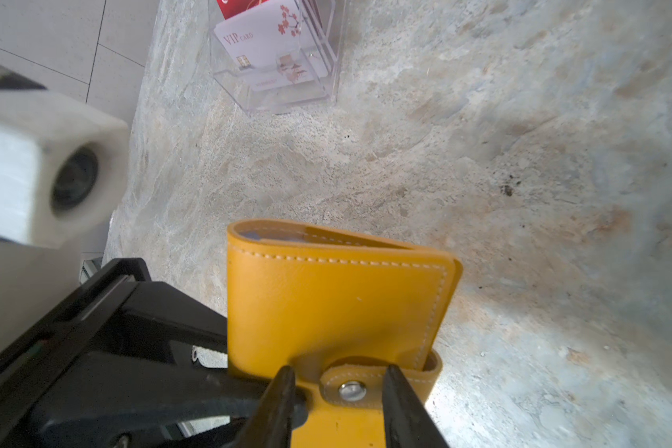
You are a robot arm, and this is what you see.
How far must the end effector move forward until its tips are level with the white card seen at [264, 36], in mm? 185 millimeters
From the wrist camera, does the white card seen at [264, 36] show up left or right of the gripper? left
